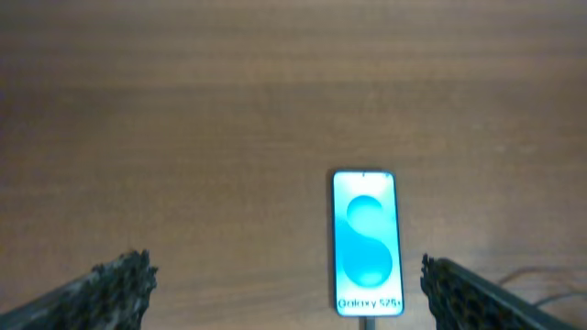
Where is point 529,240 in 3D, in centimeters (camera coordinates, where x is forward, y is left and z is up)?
(35.8, -28.7, -9.1)

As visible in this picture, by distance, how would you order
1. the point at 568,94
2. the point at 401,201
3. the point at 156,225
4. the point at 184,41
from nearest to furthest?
the point at 156,225 < the point at 401,201 < the point at 184,41 < the point at 568,94

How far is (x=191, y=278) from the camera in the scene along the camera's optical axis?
320 millimetres

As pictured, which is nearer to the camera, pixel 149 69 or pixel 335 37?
pixel 149 69

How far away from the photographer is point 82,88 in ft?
1.185

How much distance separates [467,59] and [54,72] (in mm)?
541

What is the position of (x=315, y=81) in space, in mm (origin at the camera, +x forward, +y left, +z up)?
(387, -29, 110)

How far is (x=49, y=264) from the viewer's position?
31.3 cm

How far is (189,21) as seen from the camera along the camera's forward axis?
1.291 ft

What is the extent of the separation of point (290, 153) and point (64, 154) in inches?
10.30

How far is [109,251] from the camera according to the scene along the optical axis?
320 millimetres

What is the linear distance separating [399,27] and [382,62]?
63 millimetres

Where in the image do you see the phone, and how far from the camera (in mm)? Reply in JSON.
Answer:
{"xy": [368, 244], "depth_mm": 335}

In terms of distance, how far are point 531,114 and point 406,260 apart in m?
0.270

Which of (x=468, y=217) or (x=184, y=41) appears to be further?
(x=184, y=41)

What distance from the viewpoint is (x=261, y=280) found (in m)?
0.325

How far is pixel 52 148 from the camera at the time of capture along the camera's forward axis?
341mm

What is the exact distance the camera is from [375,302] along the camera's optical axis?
322mm
